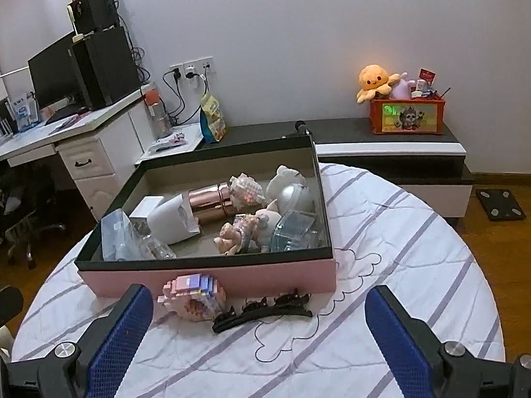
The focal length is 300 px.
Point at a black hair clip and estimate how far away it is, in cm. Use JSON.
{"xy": [264, 311], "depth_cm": 26.4}
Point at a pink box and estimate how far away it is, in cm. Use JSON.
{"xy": [216, 271], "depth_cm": 26.6}
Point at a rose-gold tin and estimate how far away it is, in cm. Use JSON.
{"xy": [213, 198], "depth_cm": 36.4}
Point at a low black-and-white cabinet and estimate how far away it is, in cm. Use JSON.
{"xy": [389, 148], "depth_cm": 107.1}
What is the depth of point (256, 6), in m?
1.126
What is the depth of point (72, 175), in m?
1.250
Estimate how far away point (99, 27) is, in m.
1.057
